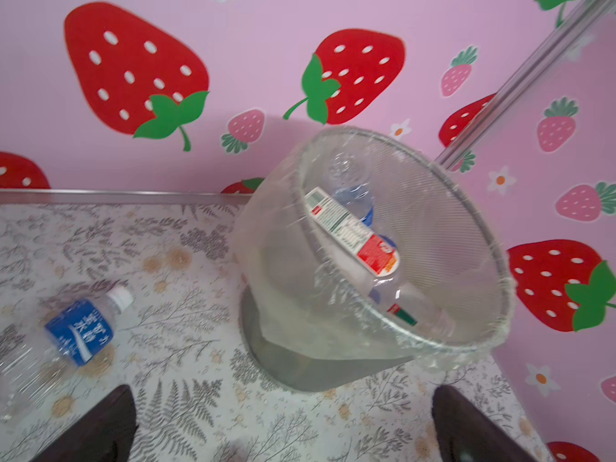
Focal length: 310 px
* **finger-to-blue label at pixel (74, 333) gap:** 350 mm
